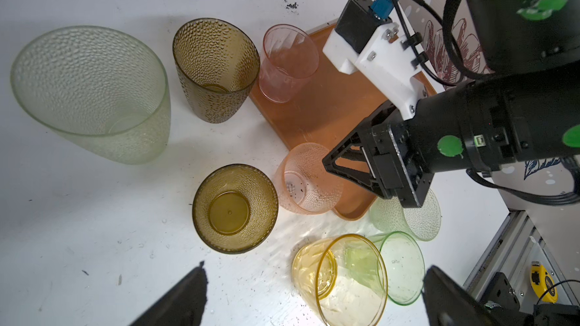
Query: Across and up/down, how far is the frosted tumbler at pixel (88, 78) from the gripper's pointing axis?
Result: left by 186 mm and up by 55 mm
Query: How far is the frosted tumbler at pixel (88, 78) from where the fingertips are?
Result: 233 mm
